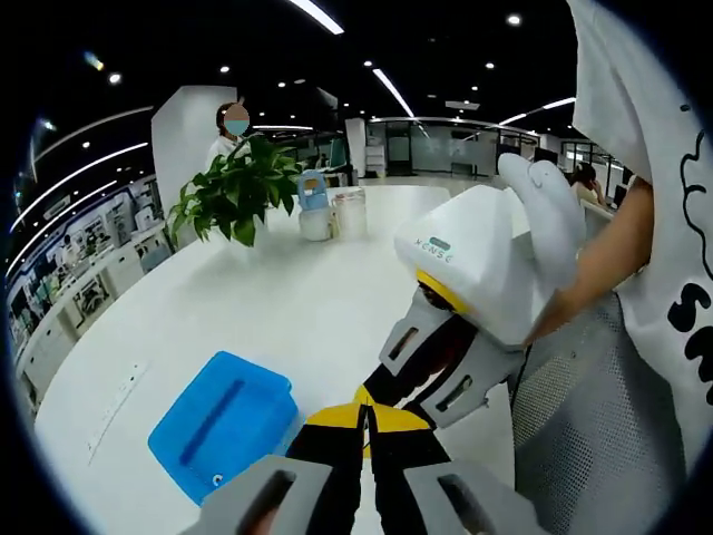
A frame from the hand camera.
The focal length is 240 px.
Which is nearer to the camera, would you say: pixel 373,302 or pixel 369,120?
Pixel 373,302.

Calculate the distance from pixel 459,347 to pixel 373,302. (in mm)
264 millimeters.

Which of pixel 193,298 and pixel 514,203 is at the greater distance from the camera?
Pixel 193,298.

